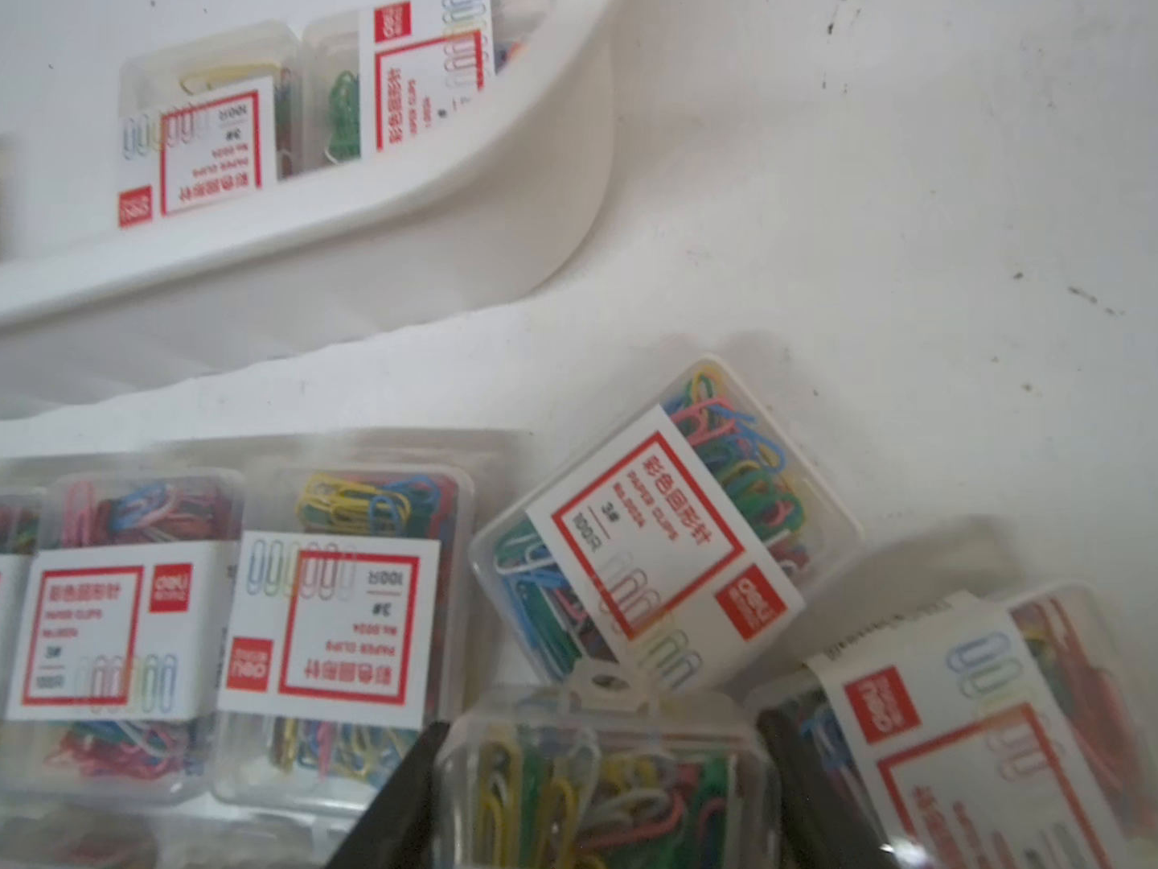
Q1. Give your best guess for how wide the tilted pack is. Report lengths in inches. Answer in JSON.
A1. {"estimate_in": 2.7}

Q2. camera to the tilted pack distance pls
Report lengths in inches. Answer in JSON.
A2. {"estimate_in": 4.4}

